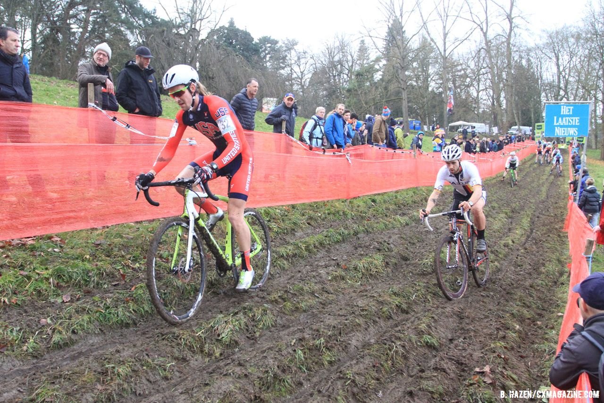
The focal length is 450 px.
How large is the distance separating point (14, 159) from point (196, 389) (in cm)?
347

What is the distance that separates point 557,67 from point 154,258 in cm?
7808

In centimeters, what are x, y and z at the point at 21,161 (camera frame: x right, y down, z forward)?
(-324, -46, 514)

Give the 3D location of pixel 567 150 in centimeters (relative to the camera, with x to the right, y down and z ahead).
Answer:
(3222, -617, 5400)

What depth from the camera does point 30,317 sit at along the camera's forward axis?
422 centimetres

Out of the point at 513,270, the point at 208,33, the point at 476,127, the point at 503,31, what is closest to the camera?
the point at 513,270

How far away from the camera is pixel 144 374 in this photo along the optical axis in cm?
372

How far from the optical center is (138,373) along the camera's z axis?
3705 mm

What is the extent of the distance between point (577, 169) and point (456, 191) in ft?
67.8

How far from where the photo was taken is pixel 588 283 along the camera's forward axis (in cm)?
306

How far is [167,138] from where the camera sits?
26.7 ft

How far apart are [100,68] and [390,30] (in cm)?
2477

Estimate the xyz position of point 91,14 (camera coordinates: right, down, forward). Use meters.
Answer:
(-13.65, -12.08, 28.88)

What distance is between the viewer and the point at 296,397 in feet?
12.5

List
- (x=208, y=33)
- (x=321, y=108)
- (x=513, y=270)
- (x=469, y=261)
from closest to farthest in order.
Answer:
(x=469, y=261) < (x=513, y=270) < (x=321, y=108) < (x=208, y=33)

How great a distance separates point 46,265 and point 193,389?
2566 mm

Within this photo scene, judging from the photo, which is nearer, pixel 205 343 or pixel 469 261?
pixel 205 343

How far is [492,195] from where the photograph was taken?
18.9 meters

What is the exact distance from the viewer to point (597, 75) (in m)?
48.2

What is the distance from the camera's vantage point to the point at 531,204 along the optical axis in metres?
17.6

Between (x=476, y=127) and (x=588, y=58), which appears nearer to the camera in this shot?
(x=588, y=58)

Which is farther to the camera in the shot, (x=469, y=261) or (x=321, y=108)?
(x=321, y=108)

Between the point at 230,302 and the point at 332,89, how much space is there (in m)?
51.4
